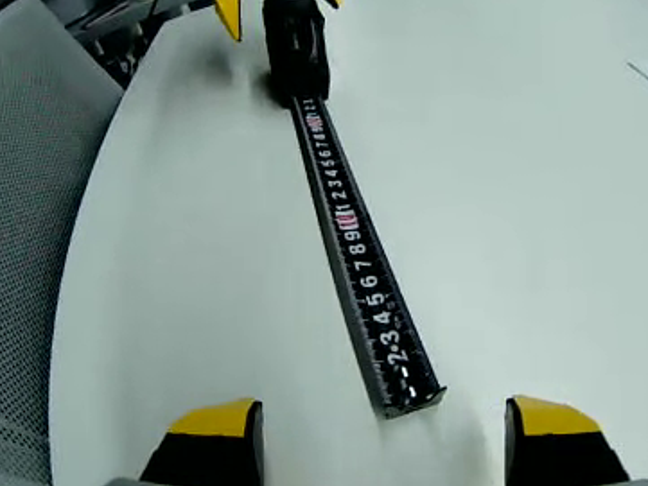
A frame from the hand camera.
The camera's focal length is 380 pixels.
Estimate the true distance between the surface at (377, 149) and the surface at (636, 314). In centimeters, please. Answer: 19.0cm.
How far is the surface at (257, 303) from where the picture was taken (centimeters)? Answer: 19.0cm.
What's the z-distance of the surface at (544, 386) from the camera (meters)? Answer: 0.139m.
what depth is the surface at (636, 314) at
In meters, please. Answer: 0.145m.
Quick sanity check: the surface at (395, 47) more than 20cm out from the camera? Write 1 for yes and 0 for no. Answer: 1
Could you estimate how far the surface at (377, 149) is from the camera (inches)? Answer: 9.7in.
